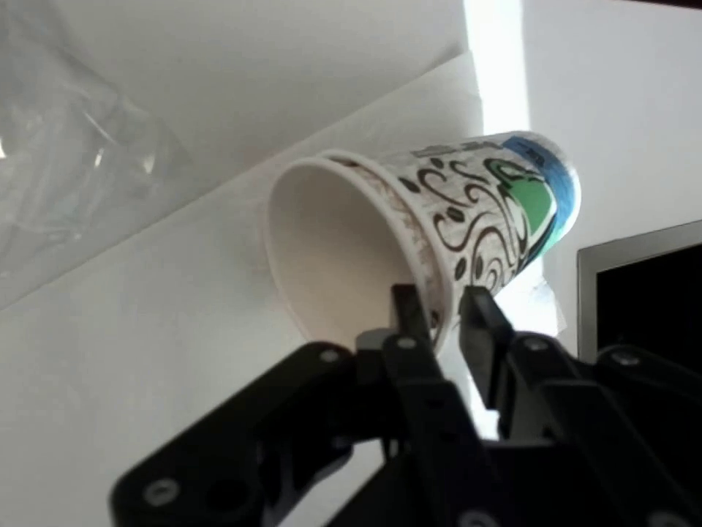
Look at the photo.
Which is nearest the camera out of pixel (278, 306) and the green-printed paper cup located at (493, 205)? green-printed paper cup located at (493, 205)
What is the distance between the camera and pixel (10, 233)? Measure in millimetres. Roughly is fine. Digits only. 185
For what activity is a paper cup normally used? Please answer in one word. Drinking
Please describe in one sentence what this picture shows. A black gripper is positioned at the rim of patterned paper cups lying on their side on a pale surface, with clear plastic to the left and a dark, grey-framed object to the right.
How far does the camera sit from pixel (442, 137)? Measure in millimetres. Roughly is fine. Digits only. 277
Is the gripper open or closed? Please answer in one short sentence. The gripper is partly open.
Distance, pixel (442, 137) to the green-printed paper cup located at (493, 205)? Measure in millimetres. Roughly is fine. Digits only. 99
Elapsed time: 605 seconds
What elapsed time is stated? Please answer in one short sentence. The stated elapsed time is 605 seconds.
